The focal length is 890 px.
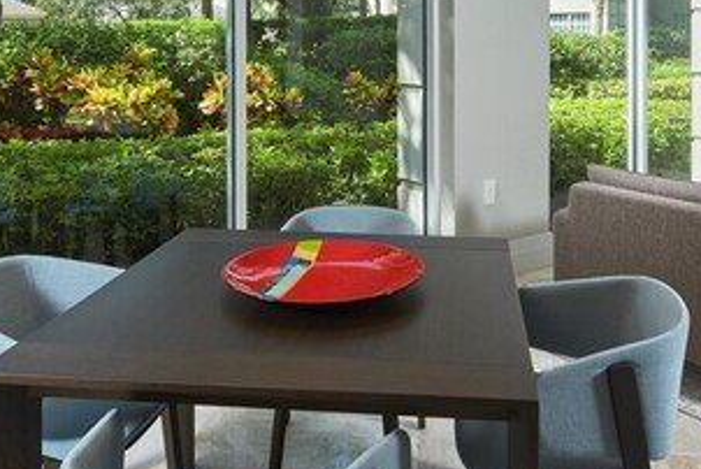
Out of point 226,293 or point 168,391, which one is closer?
point 168,391

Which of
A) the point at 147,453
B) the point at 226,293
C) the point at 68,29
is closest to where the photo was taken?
the point at 226,293

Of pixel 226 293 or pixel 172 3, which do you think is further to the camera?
pixel 172 3

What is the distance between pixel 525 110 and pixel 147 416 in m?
3.31

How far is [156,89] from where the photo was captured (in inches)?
146

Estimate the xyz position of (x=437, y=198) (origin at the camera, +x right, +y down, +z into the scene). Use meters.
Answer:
(0.46, -0.19, 4.65)

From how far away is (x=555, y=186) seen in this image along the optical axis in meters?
5.31

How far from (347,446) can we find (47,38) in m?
1.90

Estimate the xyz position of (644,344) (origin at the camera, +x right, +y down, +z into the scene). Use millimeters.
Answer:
(552, 207, 1641)

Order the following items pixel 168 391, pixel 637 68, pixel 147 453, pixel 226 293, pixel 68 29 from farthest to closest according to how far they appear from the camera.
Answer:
pixel 637 68
pixel 68 29
pixel 147 453
pixel 226 293
pixel 168 391

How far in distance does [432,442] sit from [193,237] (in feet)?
3.41

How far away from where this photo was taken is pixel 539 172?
5.01 metres

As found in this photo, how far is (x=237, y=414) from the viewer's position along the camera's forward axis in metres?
3.26

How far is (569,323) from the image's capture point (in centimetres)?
217

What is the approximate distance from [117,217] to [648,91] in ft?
12.7

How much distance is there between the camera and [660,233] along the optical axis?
3220 mm

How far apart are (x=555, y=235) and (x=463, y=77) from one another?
118 cm

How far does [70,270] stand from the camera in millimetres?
2370

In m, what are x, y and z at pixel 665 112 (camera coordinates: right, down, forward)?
(2.22, -0.86, 6.13)

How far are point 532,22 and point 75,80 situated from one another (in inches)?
101

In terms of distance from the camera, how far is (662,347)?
1.66m

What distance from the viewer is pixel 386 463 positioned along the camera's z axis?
1.36m

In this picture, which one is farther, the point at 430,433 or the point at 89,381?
the point at 430,433
